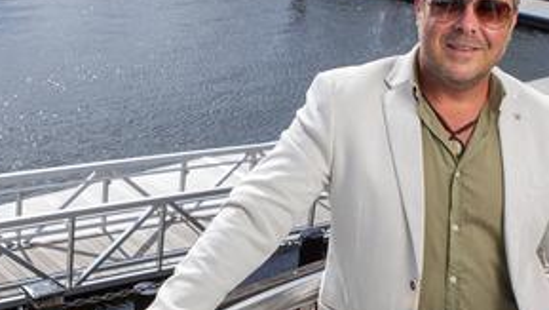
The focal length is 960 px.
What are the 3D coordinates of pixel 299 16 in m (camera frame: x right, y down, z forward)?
(0.71, -4.02, 27.60)

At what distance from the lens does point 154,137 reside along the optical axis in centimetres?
1734

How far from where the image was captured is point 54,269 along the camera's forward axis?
33.8ft

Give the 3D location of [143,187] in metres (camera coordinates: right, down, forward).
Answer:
(-1.71, 0.42, 12.43)

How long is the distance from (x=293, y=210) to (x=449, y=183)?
0.34 metres

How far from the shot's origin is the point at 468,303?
2033mm

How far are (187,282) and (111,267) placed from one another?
8908mm

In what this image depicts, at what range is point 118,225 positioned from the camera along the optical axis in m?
11.4

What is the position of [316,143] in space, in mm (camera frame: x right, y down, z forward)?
(84, -24, 1946)

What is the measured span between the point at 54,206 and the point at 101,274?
1.94m

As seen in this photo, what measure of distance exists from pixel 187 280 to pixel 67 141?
15.5 metres

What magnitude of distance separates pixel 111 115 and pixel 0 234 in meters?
7.72

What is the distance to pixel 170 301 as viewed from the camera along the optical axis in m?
1.75

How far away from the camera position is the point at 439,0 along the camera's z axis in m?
2.01

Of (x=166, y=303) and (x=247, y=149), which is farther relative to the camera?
(x=247, y=149)

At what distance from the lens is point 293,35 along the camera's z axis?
25.5m

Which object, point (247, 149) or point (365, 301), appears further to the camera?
point (247, 149)

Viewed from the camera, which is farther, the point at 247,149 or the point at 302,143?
the point at 247,149

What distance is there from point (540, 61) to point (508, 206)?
22542 millimetres

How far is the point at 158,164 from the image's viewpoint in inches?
461

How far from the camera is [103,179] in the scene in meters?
11.5
